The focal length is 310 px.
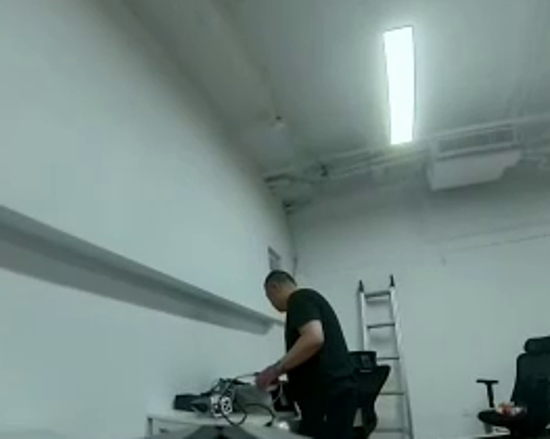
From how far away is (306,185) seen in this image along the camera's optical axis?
3.573 m

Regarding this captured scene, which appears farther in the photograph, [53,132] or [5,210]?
[53,132]

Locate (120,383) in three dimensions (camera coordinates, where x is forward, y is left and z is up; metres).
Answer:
(1.114, 0.646, -0.697)

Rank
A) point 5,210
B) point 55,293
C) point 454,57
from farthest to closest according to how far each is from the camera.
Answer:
1. point 454,57
2. point 55,293
3. point 5,210

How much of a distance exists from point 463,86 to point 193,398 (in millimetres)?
3263

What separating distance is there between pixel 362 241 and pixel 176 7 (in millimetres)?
2796

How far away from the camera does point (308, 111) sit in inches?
113.89

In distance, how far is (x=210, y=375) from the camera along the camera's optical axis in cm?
177.4

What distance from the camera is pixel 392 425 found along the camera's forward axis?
2.589m

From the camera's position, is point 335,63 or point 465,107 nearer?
point 335,63

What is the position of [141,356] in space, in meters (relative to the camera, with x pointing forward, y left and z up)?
(1.283, 0.613, -0.636)

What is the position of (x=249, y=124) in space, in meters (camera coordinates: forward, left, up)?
(2.735, 0.202, 0.830)

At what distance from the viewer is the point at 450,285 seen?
3057 mm

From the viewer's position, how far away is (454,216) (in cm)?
333.4

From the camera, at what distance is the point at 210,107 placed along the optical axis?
2.492 m

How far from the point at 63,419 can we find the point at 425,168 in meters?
3.821

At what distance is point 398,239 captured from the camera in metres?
3.405

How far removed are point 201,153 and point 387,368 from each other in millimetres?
2054

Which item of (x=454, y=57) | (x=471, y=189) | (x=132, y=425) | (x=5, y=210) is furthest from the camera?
(x=471, y=189)

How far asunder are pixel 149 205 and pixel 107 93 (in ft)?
1.949

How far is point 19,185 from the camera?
82.5 centimetres

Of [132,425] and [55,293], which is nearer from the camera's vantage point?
[55,293]

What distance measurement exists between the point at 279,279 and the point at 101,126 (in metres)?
1.162
